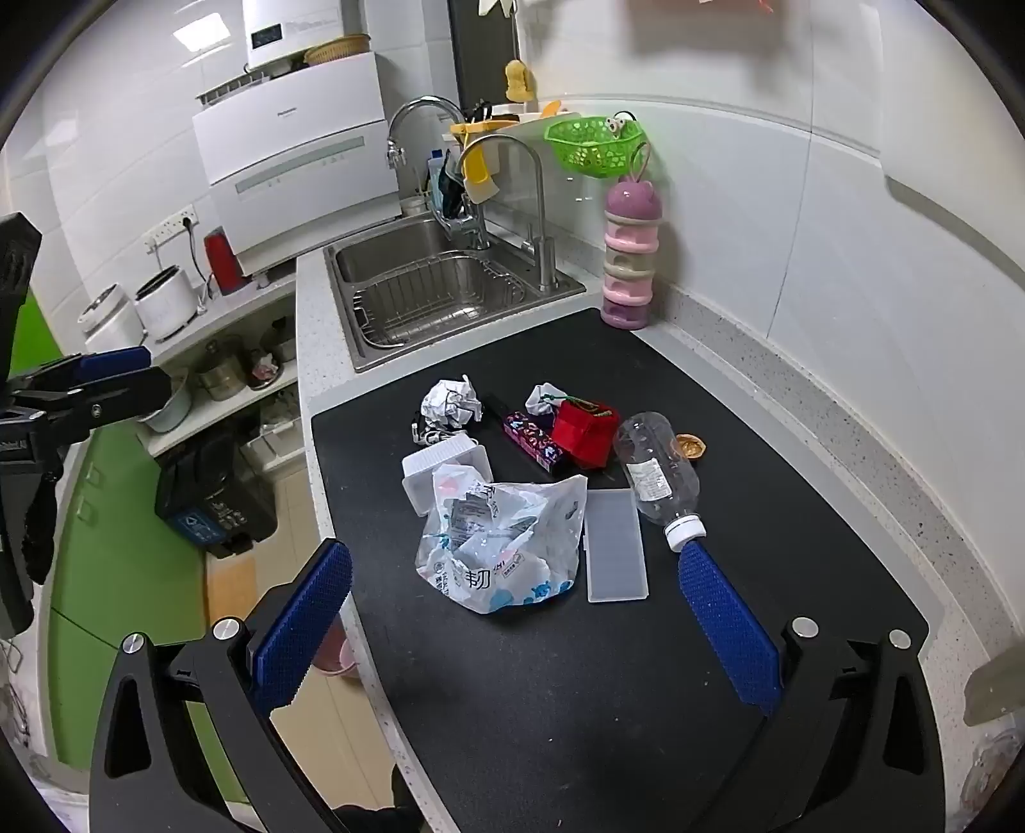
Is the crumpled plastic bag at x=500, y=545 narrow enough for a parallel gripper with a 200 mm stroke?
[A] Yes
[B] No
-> [A] Yes
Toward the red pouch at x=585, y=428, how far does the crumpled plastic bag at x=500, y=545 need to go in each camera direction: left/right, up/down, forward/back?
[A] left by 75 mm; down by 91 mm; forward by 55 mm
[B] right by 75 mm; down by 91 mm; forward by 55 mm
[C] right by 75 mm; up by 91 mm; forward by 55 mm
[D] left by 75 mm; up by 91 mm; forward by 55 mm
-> [C] right by 75 mm; up by 91 mm; forward by 55 mm
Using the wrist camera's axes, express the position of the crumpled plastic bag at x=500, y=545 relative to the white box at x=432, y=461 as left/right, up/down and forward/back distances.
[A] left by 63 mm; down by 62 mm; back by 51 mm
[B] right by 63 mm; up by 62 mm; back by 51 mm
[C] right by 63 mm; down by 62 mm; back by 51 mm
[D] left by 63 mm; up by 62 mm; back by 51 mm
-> [C] right by 63 mm; down by 62 mm; back by 51 mm
